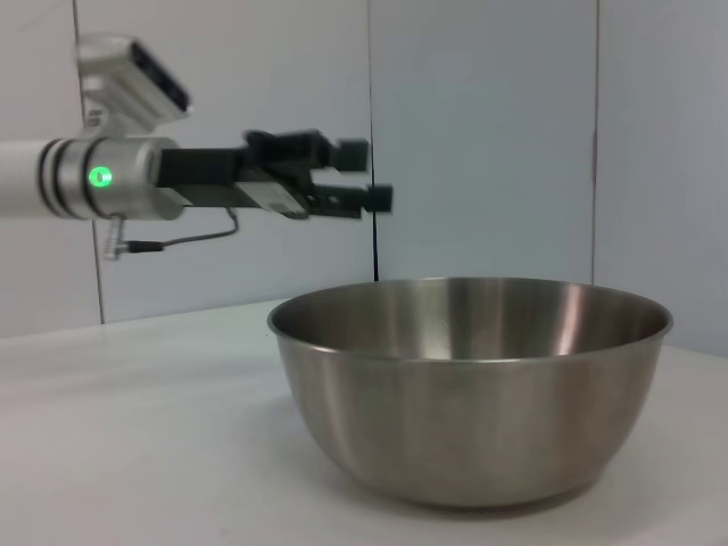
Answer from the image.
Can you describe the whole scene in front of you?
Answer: A shiny metal bowl sits on a white surface, with pale panels standing behind it. On the left, a light-coloured robot arm with a black two-fingered gripper reaches in from the side. The arm has a glowing green light and a device mounted on top.
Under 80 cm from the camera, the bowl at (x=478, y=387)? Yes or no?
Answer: yes
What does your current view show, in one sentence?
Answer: It shows a robot arm with a black gripper extending from the left near a metal bowl on a white surface.
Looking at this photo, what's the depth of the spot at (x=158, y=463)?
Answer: around 45.5 cm
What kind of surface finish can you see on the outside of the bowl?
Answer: It has a smooth, brushed metallic finish with soft streaks of light and shade.
